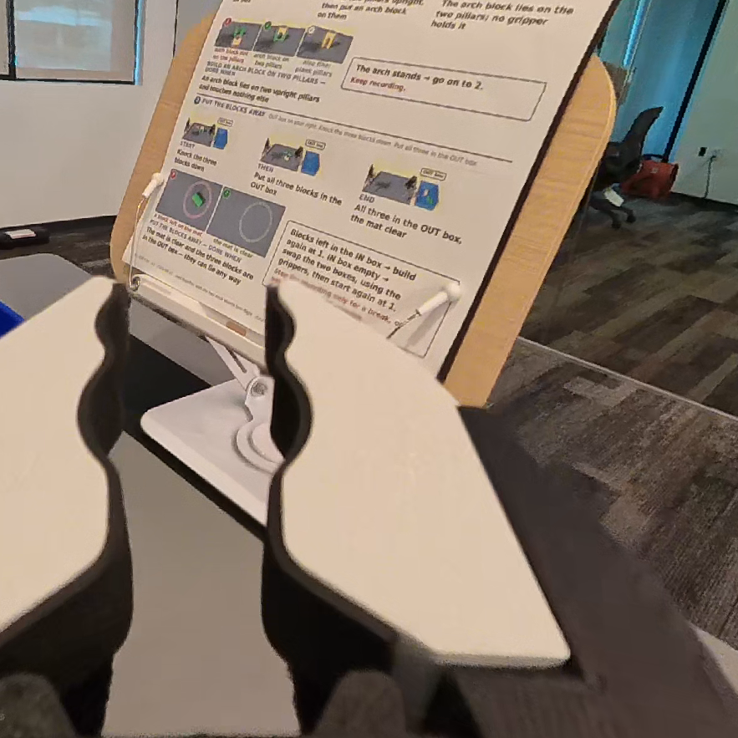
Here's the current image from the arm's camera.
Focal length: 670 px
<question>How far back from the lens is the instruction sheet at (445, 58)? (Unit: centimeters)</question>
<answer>Approx. 40.5 centimeters</answer>
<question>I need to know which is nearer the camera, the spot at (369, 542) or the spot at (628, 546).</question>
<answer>The spot at (369, 542)</answer>
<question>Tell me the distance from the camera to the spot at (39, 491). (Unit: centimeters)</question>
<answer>Approx. 7.5 centimeters</answer>
